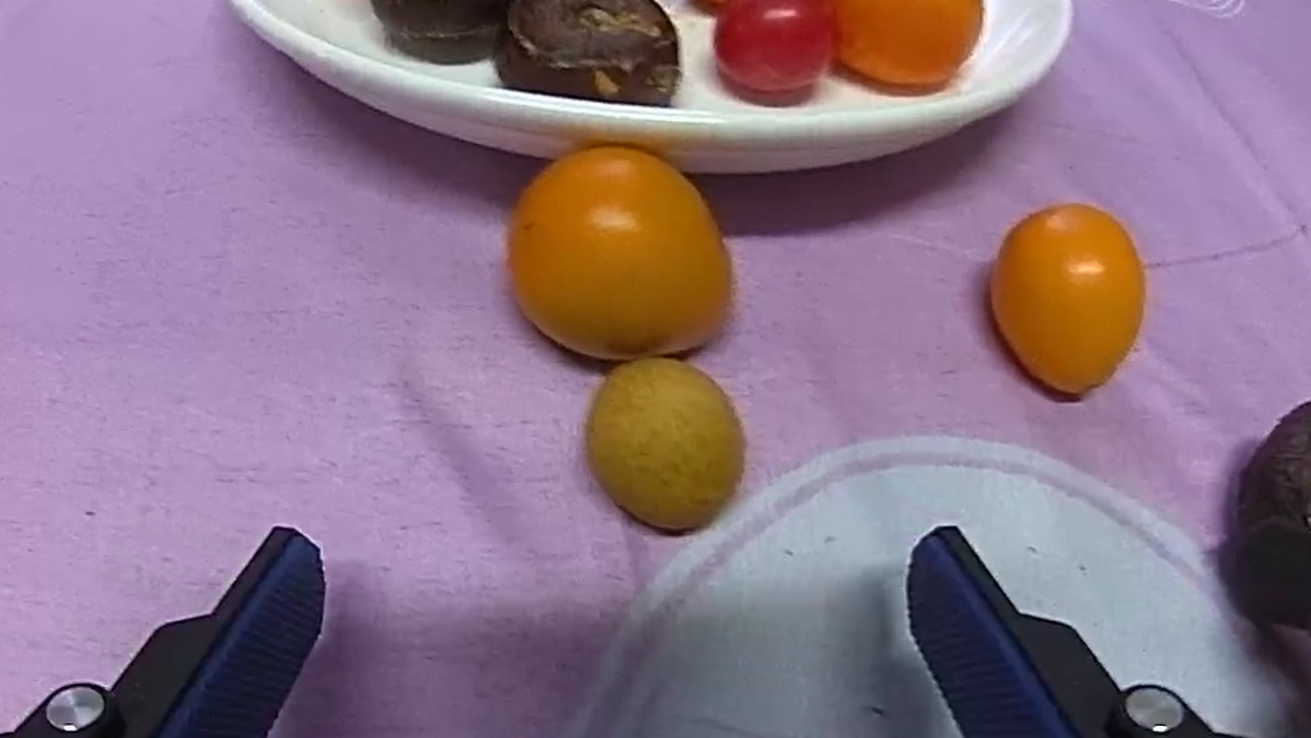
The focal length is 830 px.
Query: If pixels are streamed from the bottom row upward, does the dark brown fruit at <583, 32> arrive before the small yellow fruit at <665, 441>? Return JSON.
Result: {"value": "no"}
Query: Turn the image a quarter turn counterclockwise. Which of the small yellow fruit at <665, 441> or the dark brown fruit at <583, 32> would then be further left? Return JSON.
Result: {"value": "the dark brown fruit"}
